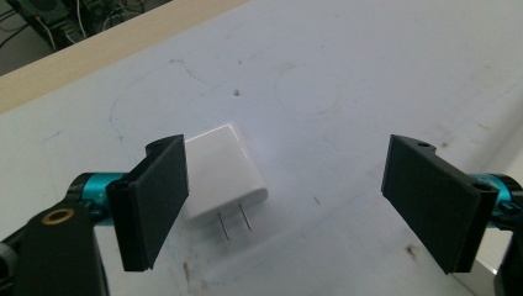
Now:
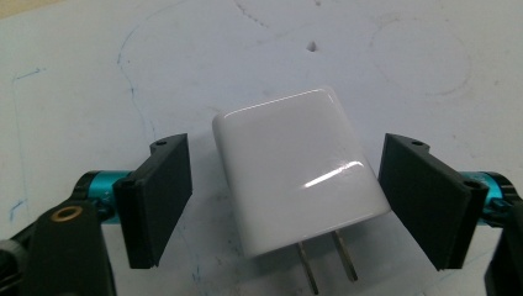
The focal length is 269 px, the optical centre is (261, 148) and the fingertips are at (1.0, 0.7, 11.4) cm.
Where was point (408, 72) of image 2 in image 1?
[298, 101]
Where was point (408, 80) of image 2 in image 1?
[298, 107]
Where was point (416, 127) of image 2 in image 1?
[301, 137]
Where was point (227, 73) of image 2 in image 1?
[181, 118]
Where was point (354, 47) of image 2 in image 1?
[264, 89]
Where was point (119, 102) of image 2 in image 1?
[112, 147]
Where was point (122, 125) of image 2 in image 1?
[116, 161]
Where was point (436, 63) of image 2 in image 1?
[316, 93]
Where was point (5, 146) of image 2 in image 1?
[43, 185]
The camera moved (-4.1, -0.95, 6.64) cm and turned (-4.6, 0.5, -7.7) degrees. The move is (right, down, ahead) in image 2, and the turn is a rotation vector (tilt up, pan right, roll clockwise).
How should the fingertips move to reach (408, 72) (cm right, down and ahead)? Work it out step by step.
In image 1: (298, 101)
Lens distortion: small
Without the rotation = (298, 101) rotated by (4.6, -0.5, 7.7) degrees = (304, 84)
Disparity in x = 304 - 408 = -104 px
Pixels from centre = 304 - 261 = 43 px
Depth = (focal length · move right - pixels from centre · move ahead) / disparity = (269 · (-4.1) - 43 · 6.64) / (-104) = (-1102.9 - 285.52) / (-104) = -1388.42 / (-104) = 13.4 cm
Right of the camera = (x - centre x) · depth / focal length = (408 - 261) · 13.4 / 269 = 7.3 cm
Down from the camera = (y - centre y) · depth / focal length = (72 - 148) · 13.4 / 269 = -3.8 cm
From the fingertips = (right, down, depth) - fingertips = (7.3, -3.8, 13.4) - (1.0, 0.7, 11.4) = (6.3, -4.5, 2.0) cm
If I closed now, would that point be between the fingertips? no
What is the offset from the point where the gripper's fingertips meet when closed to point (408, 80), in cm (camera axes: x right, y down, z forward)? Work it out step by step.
In image 1: (298, 107)
Lens distortion: small
Without the rotation = (298, 107) rotated by (4.6, -0.5, 7.7) degrees = (303, 90)
Disparity in x = 303 - 408 = -105 px
Pixels from centre = 303 - 261 = 42 px
Depth = (focal length · move right - pixels from centre · move ahead) / disparity = (269 · (-4.1) - 42 · 6.64) / (-105) = (-1102.9 - 278.88) / (-105) = -1381.78 / (-105) = 13.2 cm
Right of the camera = (x - centre x) · depth / focal length = (408 - 261) · 13.2 / 269 = 7.2 cm
Down from the camera = (y - centre y) · depth / focal length = (80 - 148) · 13.2 / 269 = -3.3 cm
From the fingertips = (right, down, depth) - fingertips = (7.2, -3.3, 13.2) - (1.0, 0.7, 11.4) = (6.2, -4.0, 1.8) cm
If I closed now, would that point be between the fingertips? no
